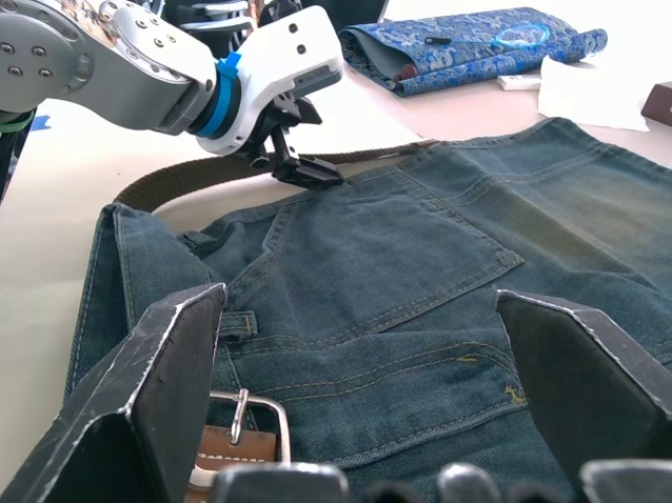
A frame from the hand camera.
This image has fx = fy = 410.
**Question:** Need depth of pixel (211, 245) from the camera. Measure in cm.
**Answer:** about 30.4 cm

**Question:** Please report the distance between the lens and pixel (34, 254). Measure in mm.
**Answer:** about 314 mm

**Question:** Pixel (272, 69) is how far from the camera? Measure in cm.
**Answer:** about 27.3 cm

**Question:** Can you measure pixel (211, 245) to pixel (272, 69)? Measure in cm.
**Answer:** about 13.0 cm

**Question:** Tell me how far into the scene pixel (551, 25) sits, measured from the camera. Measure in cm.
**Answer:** about 69.7 cm

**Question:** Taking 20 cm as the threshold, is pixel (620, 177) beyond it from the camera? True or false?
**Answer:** true

